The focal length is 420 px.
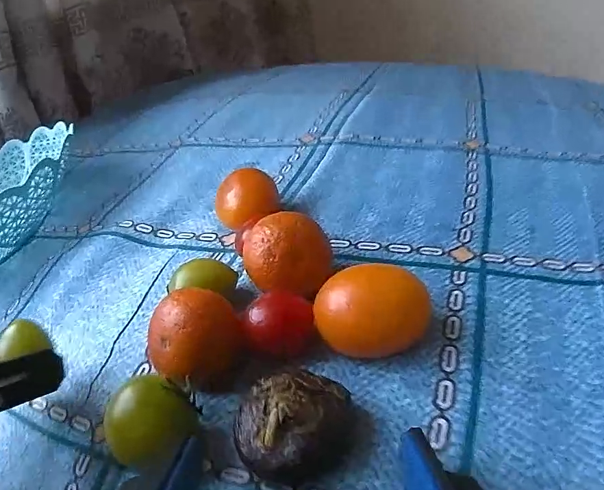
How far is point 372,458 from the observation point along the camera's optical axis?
0.406ft

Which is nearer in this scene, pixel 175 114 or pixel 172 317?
pixel 172 317

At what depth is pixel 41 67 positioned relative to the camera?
0.44m

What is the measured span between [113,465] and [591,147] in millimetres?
364

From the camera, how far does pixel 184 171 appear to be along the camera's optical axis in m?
0.32

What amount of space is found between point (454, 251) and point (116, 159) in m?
0.32

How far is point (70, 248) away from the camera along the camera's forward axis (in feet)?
0.86

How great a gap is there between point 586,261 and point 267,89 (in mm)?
379

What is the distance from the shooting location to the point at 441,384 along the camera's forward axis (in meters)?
0.14

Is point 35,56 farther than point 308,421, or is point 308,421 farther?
point 35,56

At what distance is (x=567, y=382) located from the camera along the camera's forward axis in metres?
0.13

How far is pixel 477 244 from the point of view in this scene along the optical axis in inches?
7.90

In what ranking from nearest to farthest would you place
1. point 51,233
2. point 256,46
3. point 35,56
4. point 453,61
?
point 51,233 → point 35,56 → point 256,46 → point 453,61

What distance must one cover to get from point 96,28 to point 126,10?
0.332 ft

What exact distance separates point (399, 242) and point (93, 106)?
0.53m

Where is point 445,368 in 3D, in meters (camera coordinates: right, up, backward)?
(0.054, -0.045, -0.147)

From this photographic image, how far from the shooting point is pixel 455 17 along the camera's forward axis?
95.5 cm

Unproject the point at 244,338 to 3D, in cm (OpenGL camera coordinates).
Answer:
(-2.2, -3.5, -15.6)

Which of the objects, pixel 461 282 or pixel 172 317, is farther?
pixel 461 282

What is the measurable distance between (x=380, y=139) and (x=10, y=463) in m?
0.31

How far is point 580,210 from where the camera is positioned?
209mm

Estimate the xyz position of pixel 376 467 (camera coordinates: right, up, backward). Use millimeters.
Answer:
(25, -71, -121)

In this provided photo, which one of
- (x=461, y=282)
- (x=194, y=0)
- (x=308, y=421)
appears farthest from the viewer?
(x=194, y=0)
